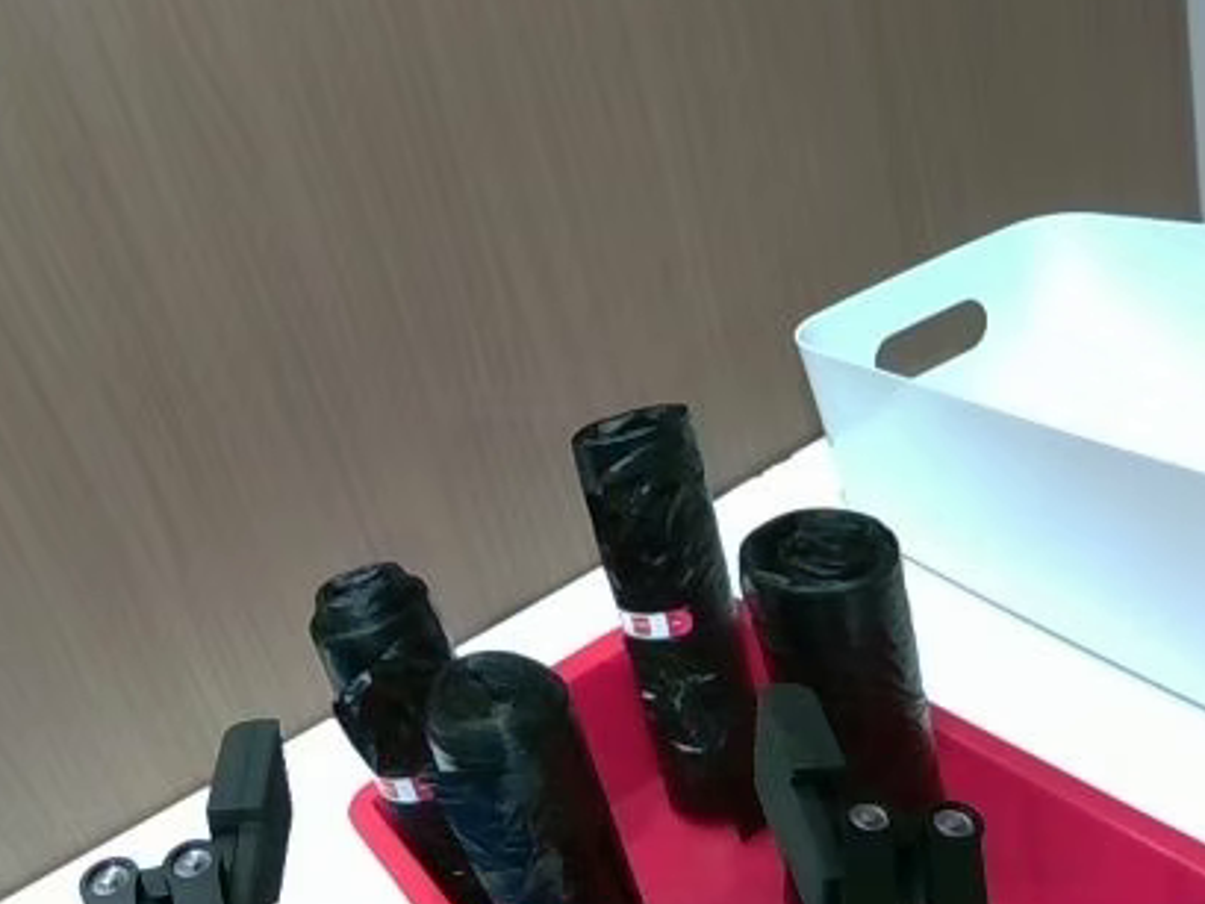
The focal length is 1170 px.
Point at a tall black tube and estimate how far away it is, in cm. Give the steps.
Location: (517, 781)
Edges: (468, 849), (606, 799)
Size in pixels = √((606 − 468)² + (849 − 799)²) = 147 px
Physical size ≈ 4.0 cm
Distance from the camera = focal length × physical size ÷ size in pixels = 1170 × 4.0 ÷ 147 = 31.8 cm
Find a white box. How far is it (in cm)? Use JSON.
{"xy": [1159, 463], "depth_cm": 39.9}
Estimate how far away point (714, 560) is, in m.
0.44
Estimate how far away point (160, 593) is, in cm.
56.4
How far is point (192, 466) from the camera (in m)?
0.56
